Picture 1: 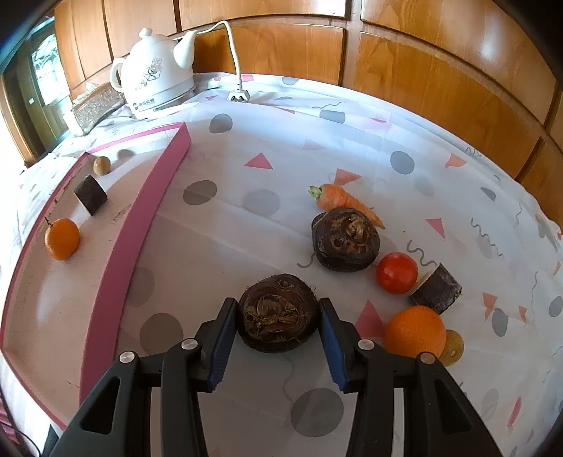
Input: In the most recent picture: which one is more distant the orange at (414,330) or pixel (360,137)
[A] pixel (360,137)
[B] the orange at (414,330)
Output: A
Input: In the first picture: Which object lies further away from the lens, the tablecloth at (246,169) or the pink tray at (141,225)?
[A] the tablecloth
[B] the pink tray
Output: A
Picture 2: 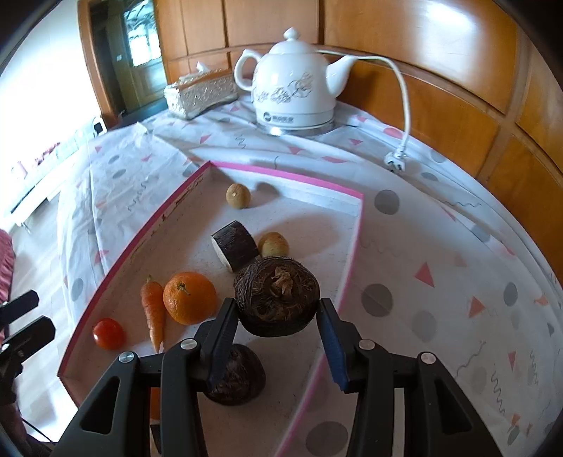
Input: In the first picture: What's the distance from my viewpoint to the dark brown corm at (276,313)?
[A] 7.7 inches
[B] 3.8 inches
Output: B
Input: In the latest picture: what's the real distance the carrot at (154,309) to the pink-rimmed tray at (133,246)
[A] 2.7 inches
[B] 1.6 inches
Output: A
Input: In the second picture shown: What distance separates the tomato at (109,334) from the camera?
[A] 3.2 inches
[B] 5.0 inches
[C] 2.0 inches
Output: B
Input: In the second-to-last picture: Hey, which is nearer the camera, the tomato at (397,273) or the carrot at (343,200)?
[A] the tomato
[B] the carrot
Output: A
